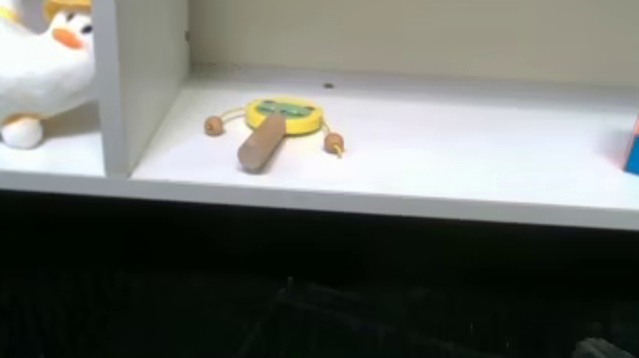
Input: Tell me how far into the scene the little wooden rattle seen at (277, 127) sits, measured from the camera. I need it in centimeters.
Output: Looks like 39.5 cm.
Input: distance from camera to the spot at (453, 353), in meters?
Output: 0.374 m, roughly.
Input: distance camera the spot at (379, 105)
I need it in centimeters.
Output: 45.8 cm.
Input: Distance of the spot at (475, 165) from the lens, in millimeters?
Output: Its depth is about 387 mm.
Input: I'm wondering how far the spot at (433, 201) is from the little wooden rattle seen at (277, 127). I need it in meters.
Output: 0.115 m or so.
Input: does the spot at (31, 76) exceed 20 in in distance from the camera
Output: No.
